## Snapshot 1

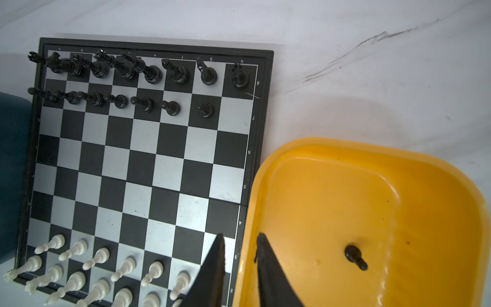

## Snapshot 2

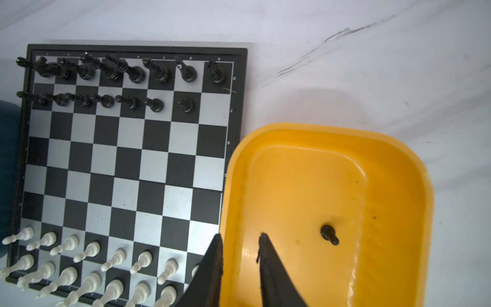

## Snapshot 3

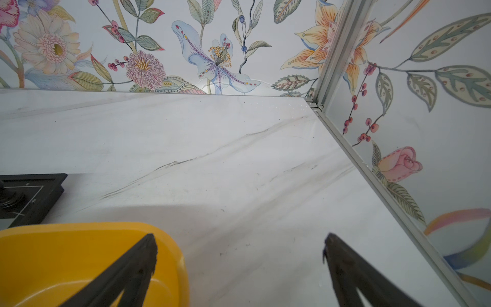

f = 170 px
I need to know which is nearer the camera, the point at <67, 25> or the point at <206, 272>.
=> The point at <206, 272>.
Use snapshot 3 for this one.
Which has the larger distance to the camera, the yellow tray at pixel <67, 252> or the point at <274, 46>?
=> The point at <274, 46>.
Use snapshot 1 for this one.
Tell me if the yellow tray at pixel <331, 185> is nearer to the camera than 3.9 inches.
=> Nope.
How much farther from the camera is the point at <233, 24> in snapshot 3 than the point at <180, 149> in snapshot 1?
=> 7.5 inches.
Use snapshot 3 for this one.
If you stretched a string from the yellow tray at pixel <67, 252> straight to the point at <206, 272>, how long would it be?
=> About 4.3 inches.
